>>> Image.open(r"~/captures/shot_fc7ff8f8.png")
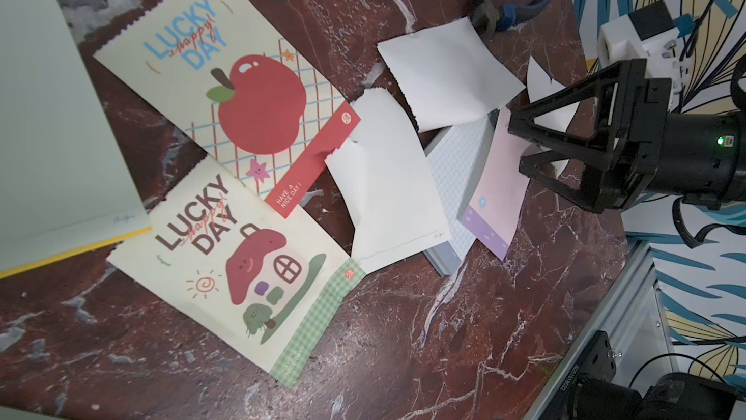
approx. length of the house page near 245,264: 12.2 cm
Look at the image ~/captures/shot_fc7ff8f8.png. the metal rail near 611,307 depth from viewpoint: 51.0 cm
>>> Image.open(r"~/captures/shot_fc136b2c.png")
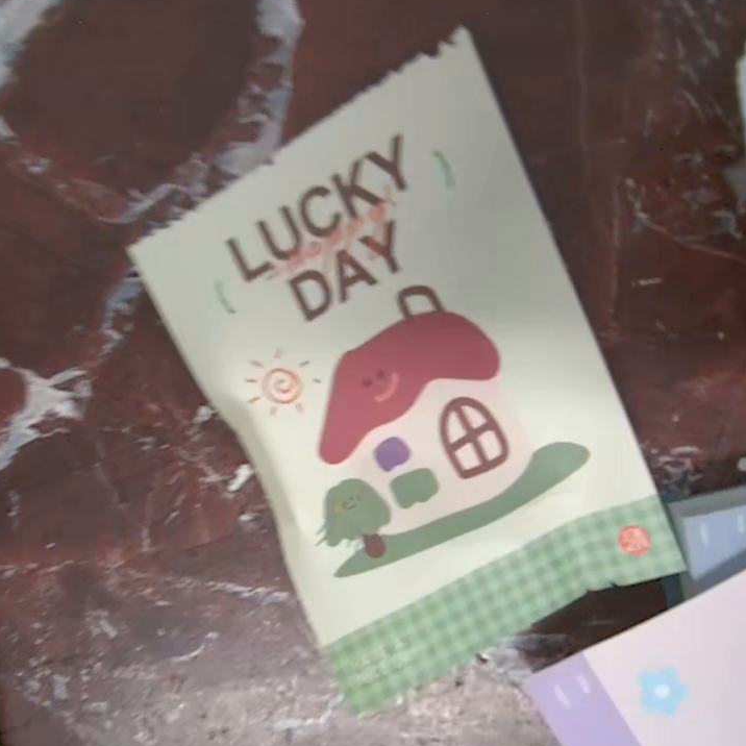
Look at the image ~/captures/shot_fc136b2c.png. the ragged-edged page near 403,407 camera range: 17.6 cm
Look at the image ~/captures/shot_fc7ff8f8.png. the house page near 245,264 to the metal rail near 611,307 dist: 51.6 cm
